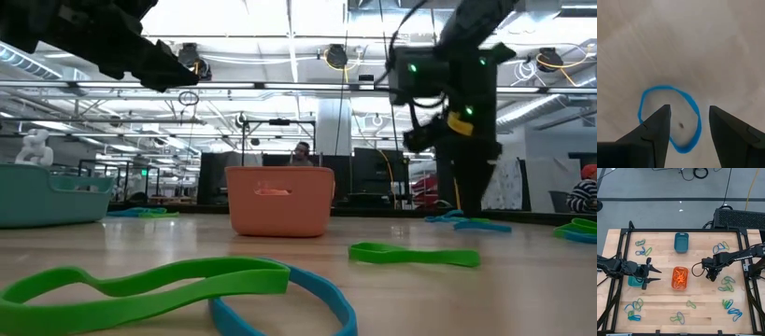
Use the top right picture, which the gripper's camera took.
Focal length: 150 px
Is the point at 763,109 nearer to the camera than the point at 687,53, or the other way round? The point at 687,53
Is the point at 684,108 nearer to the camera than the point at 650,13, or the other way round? The point at 650,13
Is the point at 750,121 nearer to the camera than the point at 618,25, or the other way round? The point at 618,25
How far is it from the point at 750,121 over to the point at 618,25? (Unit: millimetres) About 137 millimetres
